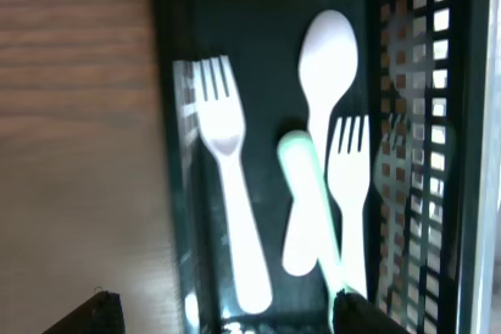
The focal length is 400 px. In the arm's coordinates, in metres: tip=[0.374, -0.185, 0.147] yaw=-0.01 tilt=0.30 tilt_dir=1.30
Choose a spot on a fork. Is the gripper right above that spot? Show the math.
Fork: pixel (218, 107)
Where the gripper would land: (201, 187)
Offset right in the image ≈ 0.010 m
Offset up in the image ≈ 0.049 m
Image right, in the arm's axes = (cos(yaw), sin(yaw)) = (cos(-0.01), sin(-0.01)) = (1.000, -0.010)
Image up, in the arm's axes = (-sin(yaw), cos(yaw)) = (0.010, 1.000)
Move = offset right × image right + offset up × image up = 0.010 × (1.000, -0.010) + 0.049 × (0.010, 1.000) = (0.010, 0.049) m
New position = tip + move = (0.374, -0.185) + (0.010, 0.049) = (0.384, -0.136) m
Length of the move = √(0.010² + 0.049²) = 0.050 m
Lined up (within 0.02 m)? 0.050 ≥ 0.02, so no
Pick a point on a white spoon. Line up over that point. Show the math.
White spoon: pixel (330, 49)
Where the gripper would land: (201, 187)
Offset right in the image ≈ 0.075 m
Offset up in the image ≈ 0.084 m
Image right, in the arm's axes = (cos(yaw), sin(yaw)) = (cos(-0.01), sin(-0.01)) = (1.000, -0.010)
Image up, in the arm's axes = (-sin(yaw), cos(yaw)) = (0.010, 1.000)
Move = offset right × image right + offset up × image up = 0.075 × (1.000, -0.010) + 0.084 × (0.010, 1.000) = (0.076, 0.083) m
New position = tip + move = (0.374, -0.185) + (0.076, 0.083) = (0.450, -0.102) m
Length of the move = √(0.076² + 0.083²) = 0.113 m
Lined up before the move (within 0.02 m)? 0.113 ≥ 0.02, so no
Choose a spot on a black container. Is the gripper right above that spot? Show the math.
Black container: pixel (238, 4)
Where the gripper would land: (201, 187)
Offset right in the image ≈ 0.021 m
Offset up in the image ≈ 0.108 m
Image right, in the arm's axes = (cos(yaw), sin(yaw)) = (cos(-0.01), sin(-0.01)) = (1.000, -0.010)
Image up, in the arm's axes = (-sin(yaw), cos(yaw)) = (0.010, 1.000)
Move = offset right × image right + offset up × image up = 0.021 × (1.000, -0.010) + 0.108 × (0.010, 1.000) = (0.022, 0.108) m
New position = tip + move = (0.374, -0.185) + (0.022, 0.108) = (0.396, -0.077) m
Length of the move = √(0.022² + 0.108²) = 0.110 m
Lined up (within 0.02 m)? 0.110 ≥ 0.02, so no
